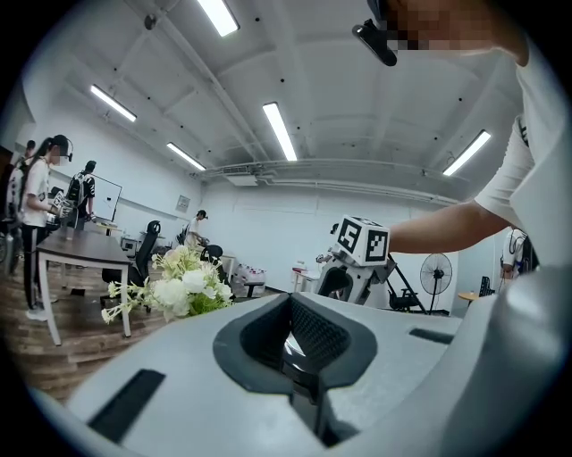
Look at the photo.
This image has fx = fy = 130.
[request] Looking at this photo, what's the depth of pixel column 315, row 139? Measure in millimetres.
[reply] about 2902 millimetres
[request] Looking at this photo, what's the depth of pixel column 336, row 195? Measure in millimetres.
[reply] about 3429 millimetres
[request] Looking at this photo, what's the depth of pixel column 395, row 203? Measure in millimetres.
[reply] about 2950 millimetres
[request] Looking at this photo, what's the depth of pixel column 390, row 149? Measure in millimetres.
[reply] about 2580 millimetres
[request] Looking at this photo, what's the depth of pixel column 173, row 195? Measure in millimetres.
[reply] about 3712 millimetres
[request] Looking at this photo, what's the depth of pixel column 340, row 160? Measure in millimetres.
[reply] about 2461 millimetres
